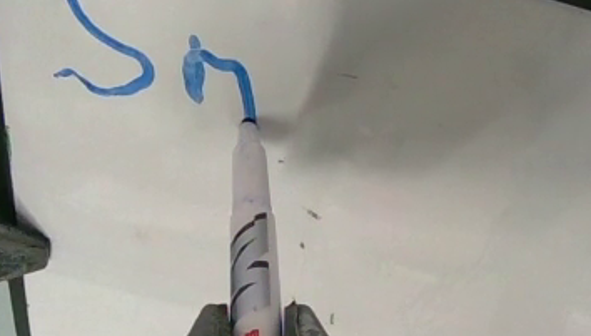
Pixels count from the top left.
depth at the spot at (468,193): 187 mm
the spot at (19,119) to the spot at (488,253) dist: 134 mm
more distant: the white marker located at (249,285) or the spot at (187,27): The spot at (187,27)
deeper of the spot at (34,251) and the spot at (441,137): The spot at (34,251)
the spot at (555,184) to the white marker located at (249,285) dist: 89 mm
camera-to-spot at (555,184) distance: 181 mm
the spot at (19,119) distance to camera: 193 mm
